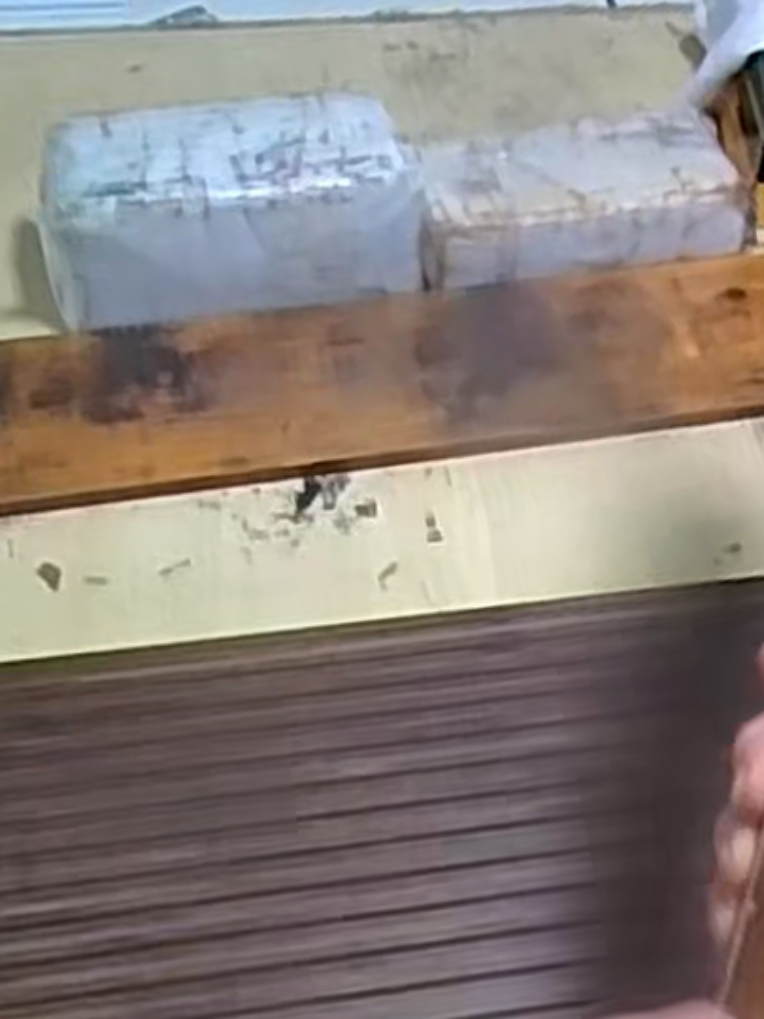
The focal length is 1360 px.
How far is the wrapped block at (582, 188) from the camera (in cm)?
86.4
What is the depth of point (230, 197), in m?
0.77
